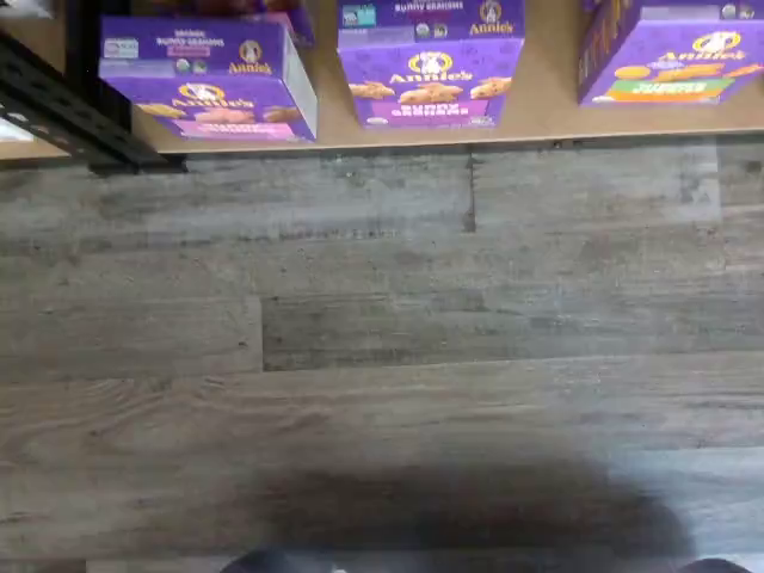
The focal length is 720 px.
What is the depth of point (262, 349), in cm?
79.2
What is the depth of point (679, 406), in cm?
76.4
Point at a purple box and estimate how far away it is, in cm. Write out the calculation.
Location: (433, 62)
Opposite edges: (343, 63), (516, 63)
Size in pixels = 516 - 343 = 173 px
Physical size ~ 13.6 cm
Distance from the camera = focal length * physical size / size in pixels = 720 * 13.6 / 173 = 56.6 cm
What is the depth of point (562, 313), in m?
0.78
